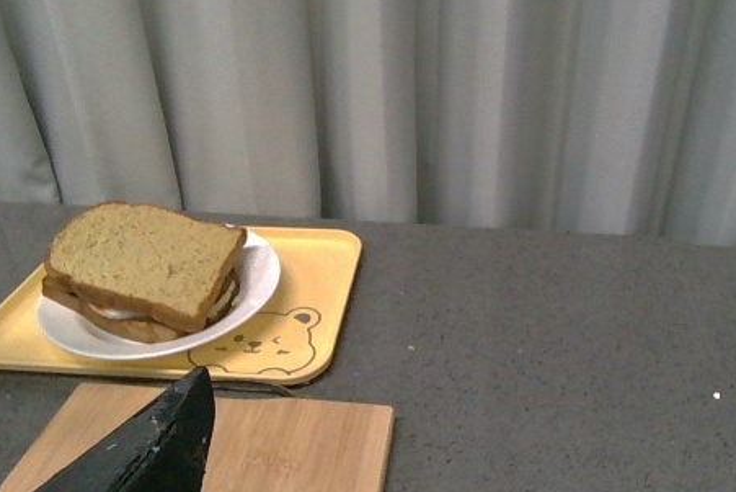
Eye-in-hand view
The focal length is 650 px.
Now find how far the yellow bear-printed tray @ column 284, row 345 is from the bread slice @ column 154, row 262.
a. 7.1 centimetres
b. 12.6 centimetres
b.
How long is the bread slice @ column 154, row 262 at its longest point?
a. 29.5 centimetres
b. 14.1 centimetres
b.
